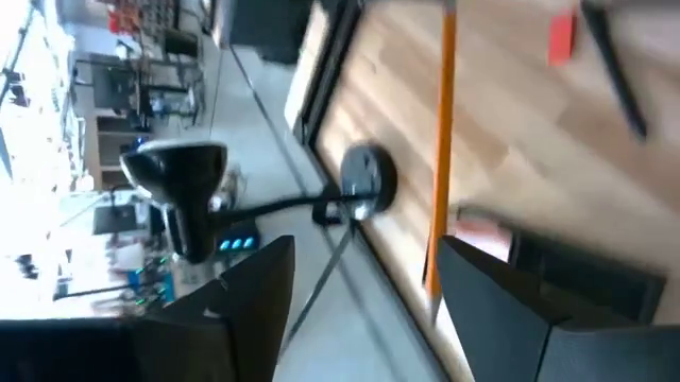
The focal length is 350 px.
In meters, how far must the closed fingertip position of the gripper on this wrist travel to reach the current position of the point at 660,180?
0.301

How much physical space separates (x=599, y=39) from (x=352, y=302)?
2132 mm

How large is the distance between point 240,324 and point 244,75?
4315mm

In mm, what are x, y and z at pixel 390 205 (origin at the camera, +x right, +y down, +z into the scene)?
(79, 18, 562)

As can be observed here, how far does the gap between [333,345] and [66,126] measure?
489.0 cm

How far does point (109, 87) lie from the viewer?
510.5 centimetres

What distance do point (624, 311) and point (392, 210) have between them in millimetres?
322

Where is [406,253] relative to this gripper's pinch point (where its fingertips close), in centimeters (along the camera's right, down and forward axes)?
(9.0, 7.3, 42.7)

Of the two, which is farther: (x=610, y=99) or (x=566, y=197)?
(x=566, y=197)

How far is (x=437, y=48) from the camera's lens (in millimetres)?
466

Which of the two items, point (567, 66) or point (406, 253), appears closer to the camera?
point (567, 66)

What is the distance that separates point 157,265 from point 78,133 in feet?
8.933

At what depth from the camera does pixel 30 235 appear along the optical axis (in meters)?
4.374

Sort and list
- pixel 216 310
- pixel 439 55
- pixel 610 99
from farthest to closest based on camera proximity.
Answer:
pixel 439 55 > pixel 610 99 > pixel 216 310

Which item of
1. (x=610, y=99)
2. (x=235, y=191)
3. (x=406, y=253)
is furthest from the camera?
(x=235, y=191)

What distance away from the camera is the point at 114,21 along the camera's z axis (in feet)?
16.452

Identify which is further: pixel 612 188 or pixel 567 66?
pixel 567 66

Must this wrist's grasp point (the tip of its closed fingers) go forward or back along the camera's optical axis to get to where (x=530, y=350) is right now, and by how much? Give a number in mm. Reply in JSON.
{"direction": "back", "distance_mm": 46}

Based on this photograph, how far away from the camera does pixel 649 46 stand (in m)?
0.278

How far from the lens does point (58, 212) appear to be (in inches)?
172.29

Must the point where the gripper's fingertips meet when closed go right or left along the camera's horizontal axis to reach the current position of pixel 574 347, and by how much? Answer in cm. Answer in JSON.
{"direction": "right", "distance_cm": 2.6}

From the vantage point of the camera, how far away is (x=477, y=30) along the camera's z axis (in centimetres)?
41.2

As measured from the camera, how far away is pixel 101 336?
34 millimetres

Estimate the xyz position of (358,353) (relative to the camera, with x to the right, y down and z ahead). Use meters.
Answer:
(0.106, 1.030, 2.205)

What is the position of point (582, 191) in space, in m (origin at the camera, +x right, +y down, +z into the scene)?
(0.229, -0.002, 0.324)

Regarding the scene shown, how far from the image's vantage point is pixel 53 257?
14.093ft

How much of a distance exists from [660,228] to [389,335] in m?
1.829
